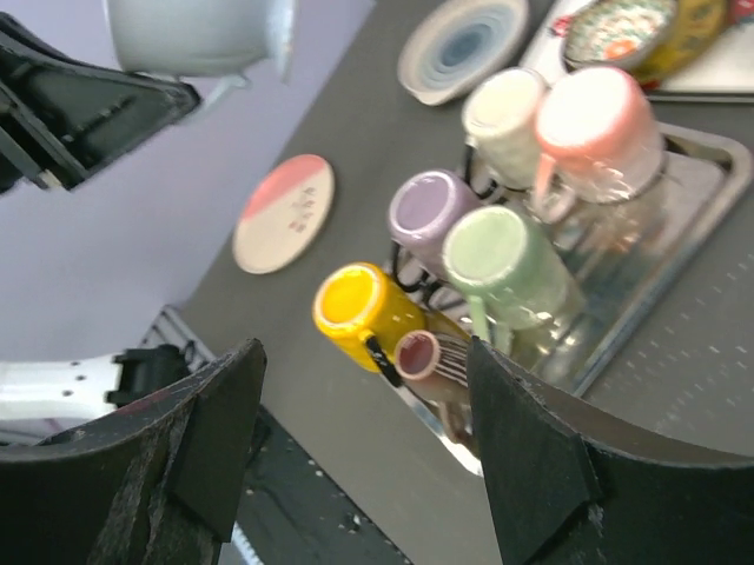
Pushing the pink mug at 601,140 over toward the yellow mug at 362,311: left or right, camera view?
left
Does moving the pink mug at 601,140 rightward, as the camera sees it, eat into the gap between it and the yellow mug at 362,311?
no
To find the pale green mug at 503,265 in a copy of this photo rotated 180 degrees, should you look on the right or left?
left
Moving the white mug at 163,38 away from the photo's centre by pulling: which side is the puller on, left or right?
left
